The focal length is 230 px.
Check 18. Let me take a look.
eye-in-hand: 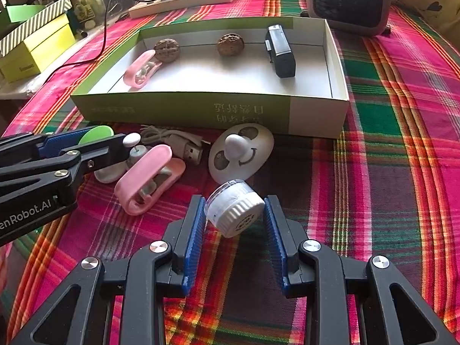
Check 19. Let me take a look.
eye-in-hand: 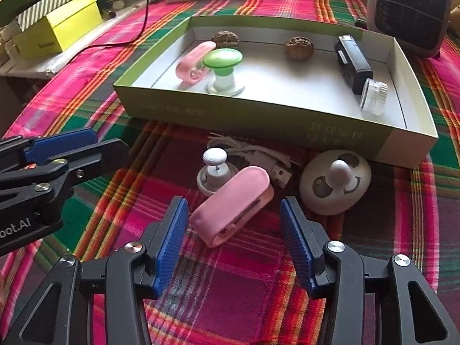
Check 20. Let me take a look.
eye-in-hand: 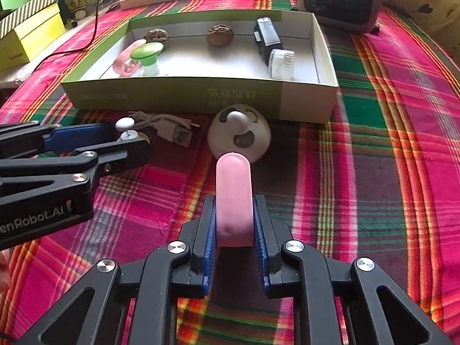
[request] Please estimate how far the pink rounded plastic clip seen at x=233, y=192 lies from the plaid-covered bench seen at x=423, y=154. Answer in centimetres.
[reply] Close to 15.3 cm.
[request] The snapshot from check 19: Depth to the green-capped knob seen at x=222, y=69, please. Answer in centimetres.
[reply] I'd estimate 17.5 cm.
